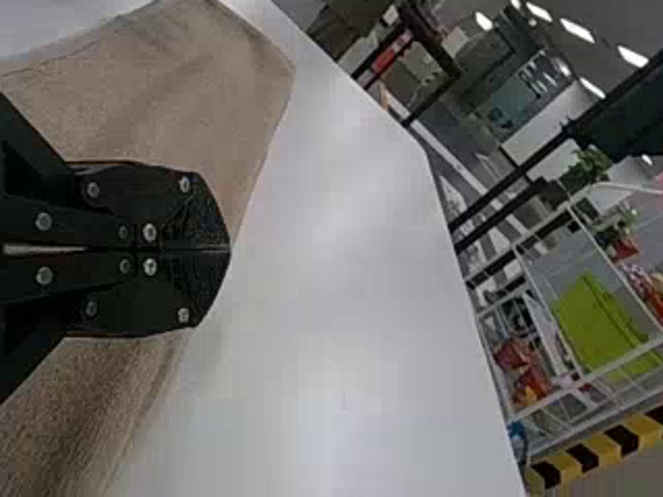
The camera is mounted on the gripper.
Query: If I'm looking through this camera, how far away is the spot at (502, 336), in inches? Digits only.
Result: 81.6
Query: The spot at (233, 195) to the spot at (535, 388), how far, in inches? Digits only.
Result: 60.4
Query: Of the spot at (531, 338) and the spot at (535, 388), which lies nearer to the camera?
Result: spot at (535, 388)
Query: what depth is the spot at (228, 154) at
Report lengths in inches. Digits only.
Result: 14.7
